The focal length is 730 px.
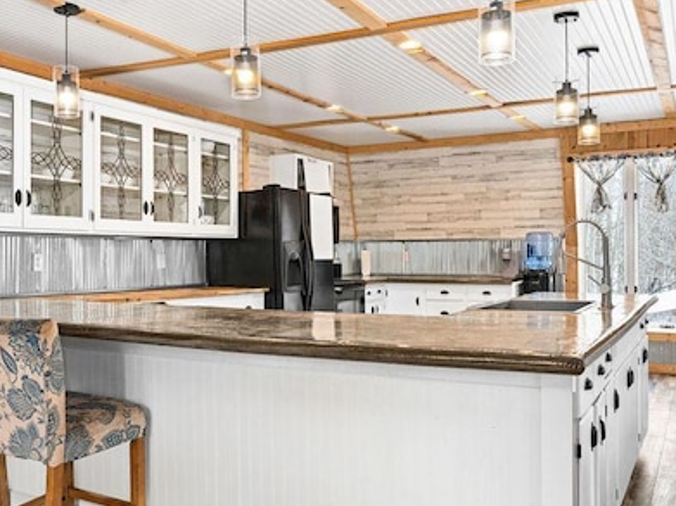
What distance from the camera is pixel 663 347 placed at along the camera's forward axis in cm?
707

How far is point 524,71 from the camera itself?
4.99 m

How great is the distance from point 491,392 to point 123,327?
1241 mm

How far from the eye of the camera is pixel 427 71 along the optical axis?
4.91 meters

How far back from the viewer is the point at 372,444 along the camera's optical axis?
7.53 feet

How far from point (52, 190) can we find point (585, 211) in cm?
529

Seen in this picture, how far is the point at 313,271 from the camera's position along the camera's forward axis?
244 inches

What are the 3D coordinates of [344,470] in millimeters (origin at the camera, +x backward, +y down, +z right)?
(-2342, 702, 21)

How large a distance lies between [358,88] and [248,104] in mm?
1069

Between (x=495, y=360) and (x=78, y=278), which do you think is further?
(x=78, y=278)

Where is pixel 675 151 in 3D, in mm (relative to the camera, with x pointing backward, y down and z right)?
(-6974, -949, 3137)

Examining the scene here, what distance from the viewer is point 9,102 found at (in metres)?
4.00

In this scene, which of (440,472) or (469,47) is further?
(469,47)

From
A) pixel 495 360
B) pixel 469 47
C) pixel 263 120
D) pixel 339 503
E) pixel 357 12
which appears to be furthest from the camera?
pixel 263 120

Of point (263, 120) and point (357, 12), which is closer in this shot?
point (357, 12)

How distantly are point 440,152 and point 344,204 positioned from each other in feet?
3.92

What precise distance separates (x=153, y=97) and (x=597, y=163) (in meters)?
4.38

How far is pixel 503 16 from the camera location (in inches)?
96.8

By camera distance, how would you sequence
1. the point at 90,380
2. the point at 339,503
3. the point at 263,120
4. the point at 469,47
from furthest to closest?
the point at 263,120, the point at 469,47, the point at 90,380, the point at 339,503

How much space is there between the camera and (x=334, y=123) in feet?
22.3

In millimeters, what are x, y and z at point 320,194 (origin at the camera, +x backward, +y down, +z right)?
(-6751, -543, -164)

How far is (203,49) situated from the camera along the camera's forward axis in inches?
170

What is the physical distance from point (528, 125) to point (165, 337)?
18.0 ft
